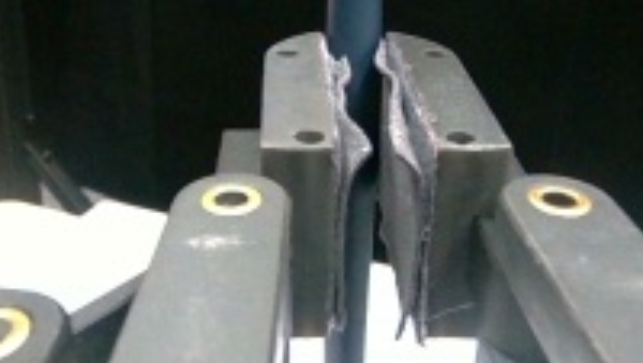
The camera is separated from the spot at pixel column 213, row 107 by 1219 millimetres.
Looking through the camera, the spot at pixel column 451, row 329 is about 90 millimetres away.
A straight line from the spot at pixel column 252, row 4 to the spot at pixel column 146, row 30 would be 214 millimetres long.
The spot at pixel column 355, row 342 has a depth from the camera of 110 millimetres.
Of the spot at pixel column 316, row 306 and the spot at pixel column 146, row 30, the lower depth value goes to the spot at pixel column 316, row 306.
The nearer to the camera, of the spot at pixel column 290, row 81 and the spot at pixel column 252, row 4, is the spot at pixel column 290, row 81.
